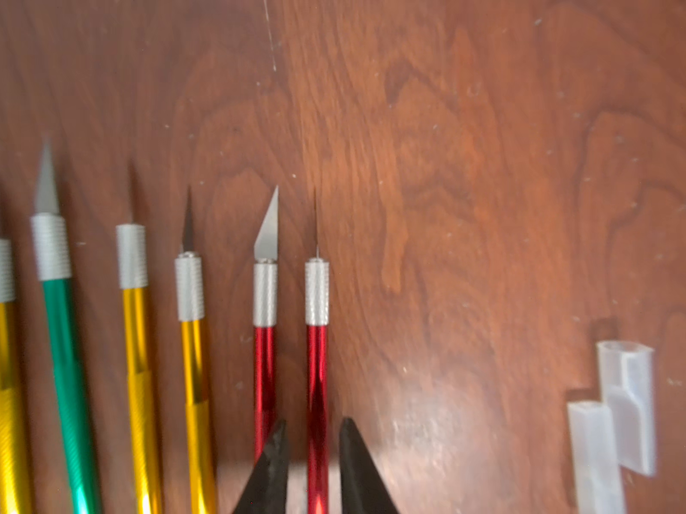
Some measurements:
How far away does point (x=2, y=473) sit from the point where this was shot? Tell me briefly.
I'd estimate 8.8 centimetres.

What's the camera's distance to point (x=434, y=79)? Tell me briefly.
Somewhere near 11.2 centimetres.

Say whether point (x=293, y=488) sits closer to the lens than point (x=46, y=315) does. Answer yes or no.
yes

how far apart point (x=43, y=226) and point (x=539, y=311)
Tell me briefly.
Close to 18.1 centimetres.

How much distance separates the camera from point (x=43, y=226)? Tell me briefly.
9.1 centimetres.

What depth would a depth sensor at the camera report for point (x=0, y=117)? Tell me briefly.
I'd estimate 9.4 centimetres.

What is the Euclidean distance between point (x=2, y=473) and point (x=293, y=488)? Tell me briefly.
approx 11.3 centimetres

